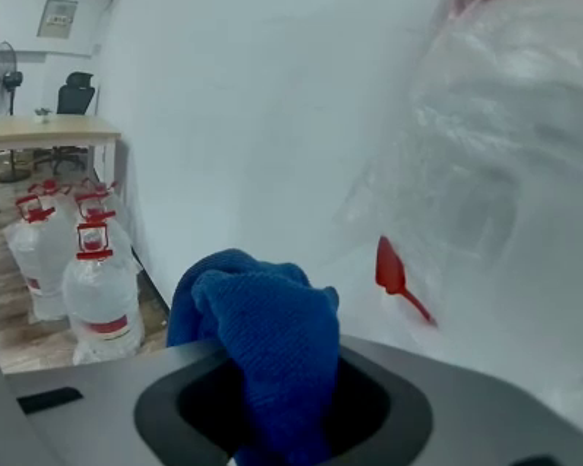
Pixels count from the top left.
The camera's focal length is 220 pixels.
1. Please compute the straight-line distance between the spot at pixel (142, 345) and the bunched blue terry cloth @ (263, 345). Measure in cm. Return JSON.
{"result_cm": 102.1}
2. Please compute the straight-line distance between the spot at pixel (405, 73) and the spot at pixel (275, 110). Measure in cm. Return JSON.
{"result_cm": 22.2}
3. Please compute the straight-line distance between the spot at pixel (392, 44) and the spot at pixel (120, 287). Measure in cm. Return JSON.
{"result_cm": 91.4}
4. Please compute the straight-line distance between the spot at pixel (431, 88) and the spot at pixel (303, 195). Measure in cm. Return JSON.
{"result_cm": 23.7}
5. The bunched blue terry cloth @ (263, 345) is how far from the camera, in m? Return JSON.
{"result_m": 0.056}
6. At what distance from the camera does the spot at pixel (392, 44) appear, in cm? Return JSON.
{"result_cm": 22.7}
